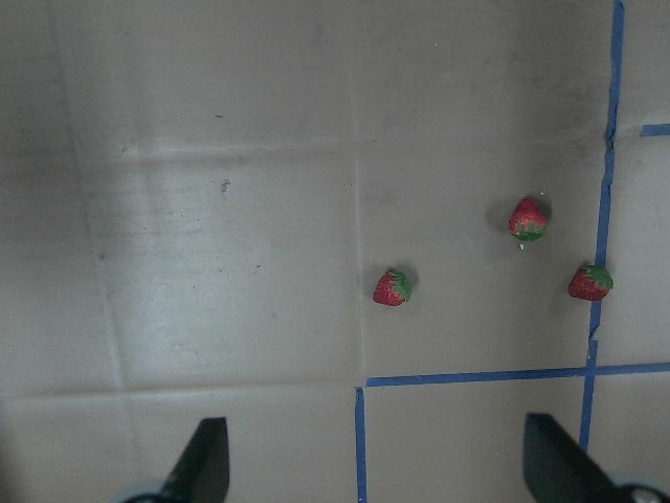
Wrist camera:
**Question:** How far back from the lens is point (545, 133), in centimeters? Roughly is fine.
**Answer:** That's 44 cm.

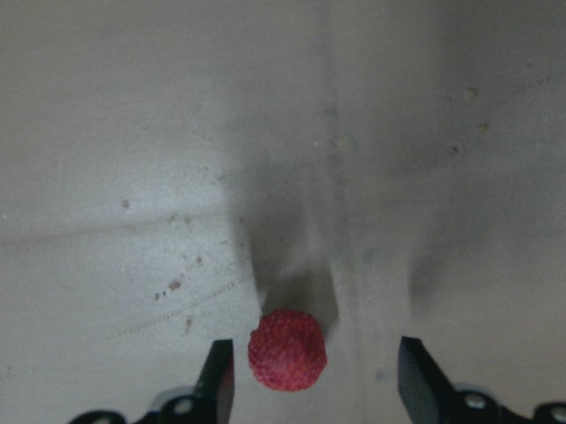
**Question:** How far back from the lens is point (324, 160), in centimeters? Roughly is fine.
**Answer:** That's 16 cm.

